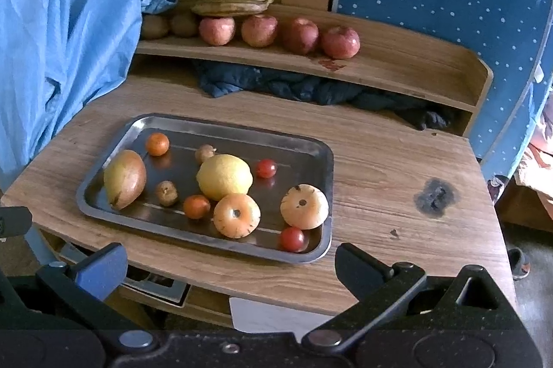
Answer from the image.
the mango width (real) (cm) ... 5.8
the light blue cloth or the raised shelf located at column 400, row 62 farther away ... raised shelf
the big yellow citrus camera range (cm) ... 34.3
